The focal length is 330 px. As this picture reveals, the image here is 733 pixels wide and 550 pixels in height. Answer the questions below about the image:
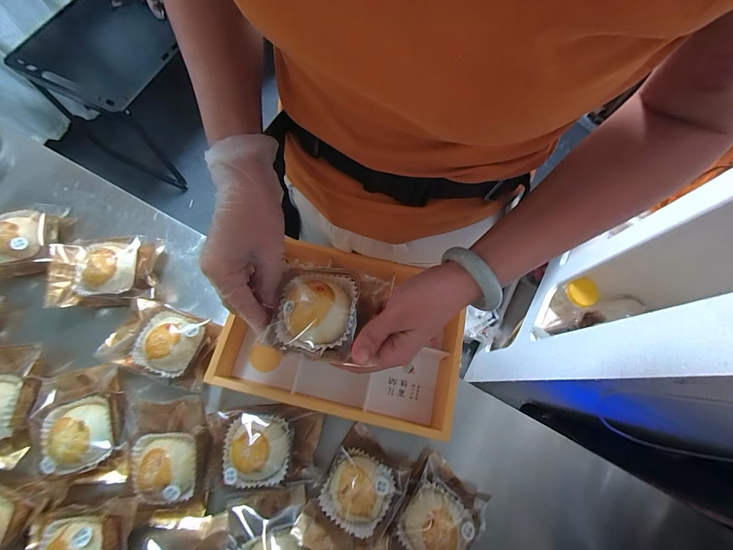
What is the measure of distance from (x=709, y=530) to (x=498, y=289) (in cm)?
54.1

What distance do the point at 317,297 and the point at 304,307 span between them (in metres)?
0.013

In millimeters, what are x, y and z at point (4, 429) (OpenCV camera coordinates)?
(-369, 157, 334)

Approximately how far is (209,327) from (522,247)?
34.1cm

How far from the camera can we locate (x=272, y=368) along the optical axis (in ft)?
1.270

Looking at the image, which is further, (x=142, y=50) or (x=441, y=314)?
(x=142, y=50)

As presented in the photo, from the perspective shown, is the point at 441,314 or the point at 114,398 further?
the point at 114,398

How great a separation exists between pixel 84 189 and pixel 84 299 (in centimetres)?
17.7

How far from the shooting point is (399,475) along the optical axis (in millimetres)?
347

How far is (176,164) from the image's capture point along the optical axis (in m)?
1.352

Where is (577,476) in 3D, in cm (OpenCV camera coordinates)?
(38.6, 37.0, 60.0)

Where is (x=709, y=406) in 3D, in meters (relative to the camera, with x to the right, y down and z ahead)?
(0.545, 0.208, 0.518)

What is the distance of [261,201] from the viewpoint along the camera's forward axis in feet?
0.823

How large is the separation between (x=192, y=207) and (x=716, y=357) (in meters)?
1.641

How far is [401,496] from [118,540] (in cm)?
27.8

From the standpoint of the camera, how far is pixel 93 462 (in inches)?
13.33

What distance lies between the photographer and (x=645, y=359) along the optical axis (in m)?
0.447

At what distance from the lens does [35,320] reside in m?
0.403

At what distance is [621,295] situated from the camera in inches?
32.52

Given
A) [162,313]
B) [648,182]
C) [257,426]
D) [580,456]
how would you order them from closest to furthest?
1. [648,182]
2. [257,426]
3. [162,313]
4. [580,456]

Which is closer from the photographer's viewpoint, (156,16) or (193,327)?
(193,327)

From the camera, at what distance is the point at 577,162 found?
25.8 cm

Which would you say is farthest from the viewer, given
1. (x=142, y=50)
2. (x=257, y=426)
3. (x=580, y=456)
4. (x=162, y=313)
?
(x=142, y=50)
